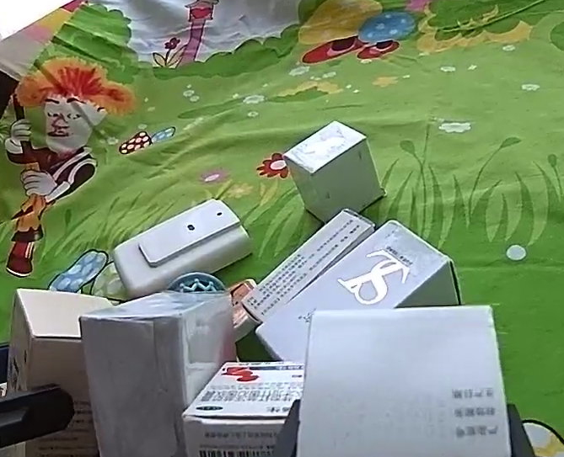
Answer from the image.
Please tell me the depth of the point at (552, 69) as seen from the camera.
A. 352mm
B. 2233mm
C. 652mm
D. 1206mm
A. 352mm
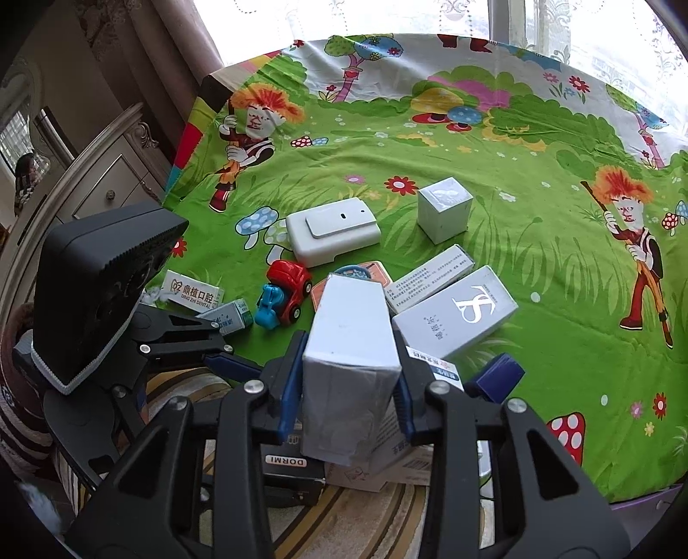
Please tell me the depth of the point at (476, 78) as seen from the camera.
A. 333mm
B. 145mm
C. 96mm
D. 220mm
A. 333mm
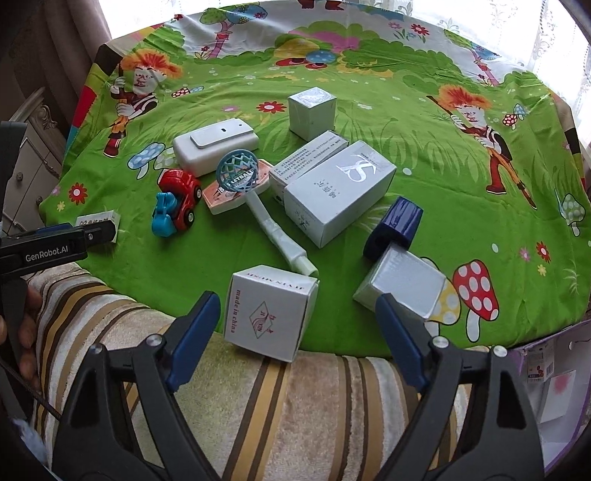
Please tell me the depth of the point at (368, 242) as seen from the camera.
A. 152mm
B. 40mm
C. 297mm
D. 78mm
A. 152mm
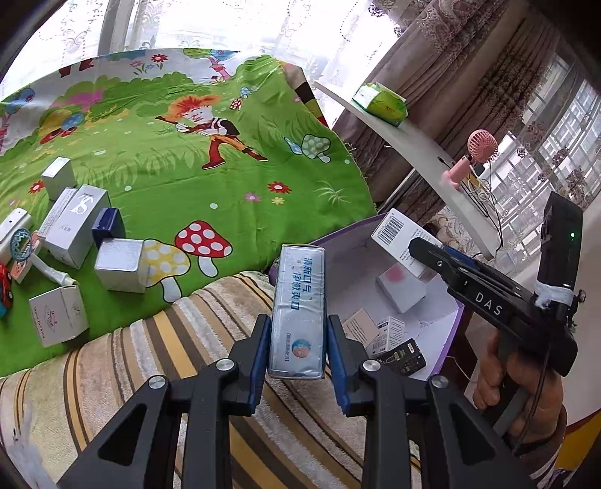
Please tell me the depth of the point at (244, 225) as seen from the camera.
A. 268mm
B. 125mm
A. 268mm
